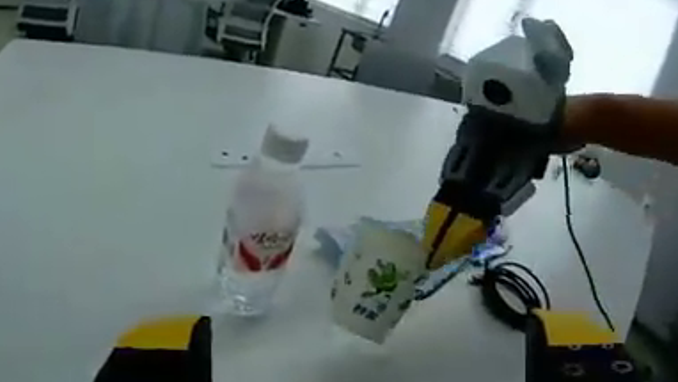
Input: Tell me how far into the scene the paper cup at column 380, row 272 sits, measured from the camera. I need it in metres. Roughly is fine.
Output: 0.25m
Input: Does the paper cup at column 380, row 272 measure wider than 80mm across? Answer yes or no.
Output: no
